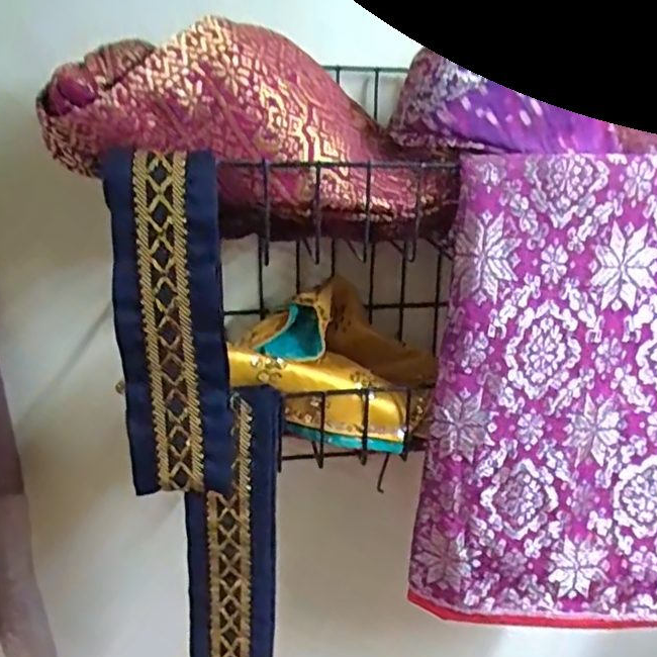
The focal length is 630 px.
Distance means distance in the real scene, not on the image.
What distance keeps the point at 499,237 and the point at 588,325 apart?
0.258 feet

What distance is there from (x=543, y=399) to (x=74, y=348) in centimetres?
31.7

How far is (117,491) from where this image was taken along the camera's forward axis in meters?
0.483

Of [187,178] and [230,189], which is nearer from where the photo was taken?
[187,178]

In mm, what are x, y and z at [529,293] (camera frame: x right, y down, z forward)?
(112, -19, 350)

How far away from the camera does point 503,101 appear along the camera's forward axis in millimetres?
336

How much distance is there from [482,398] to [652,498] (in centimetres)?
14.1

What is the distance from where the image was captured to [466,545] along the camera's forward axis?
392mm

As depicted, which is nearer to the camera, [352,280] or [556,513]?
[556,513]

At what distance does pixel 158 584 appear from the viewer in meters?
0.524

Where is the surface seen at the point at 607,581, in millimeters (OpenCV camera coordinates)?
(181, 164, 403)

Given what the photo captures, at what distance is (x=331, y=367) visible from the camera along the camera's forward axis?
0.377 meters

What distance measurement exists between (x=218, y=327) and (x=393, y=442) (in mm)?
135

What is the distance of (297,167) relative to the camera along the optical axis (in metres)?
0.325

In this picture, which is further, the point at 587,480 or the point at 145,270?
the point at 587,480

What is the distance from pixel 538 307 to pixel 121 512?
1.104 ft

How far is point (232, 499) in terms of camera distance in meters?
0.348

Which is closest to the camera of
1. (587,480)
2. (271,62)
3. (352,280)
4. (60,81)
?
(60,81)

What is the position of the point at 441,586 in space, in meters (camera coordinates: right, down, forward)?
(0.073, 0.168, 0.408)

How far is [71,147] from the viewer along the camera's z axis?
30.2 cm

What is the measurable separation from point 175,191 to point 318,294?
135 mm

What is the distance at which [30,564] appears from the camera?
45.0 centimetres

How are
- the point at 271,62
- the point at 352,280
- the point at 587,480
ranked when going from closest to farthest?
the point at 271,62 < the point at 587,480 < the point at 352,280
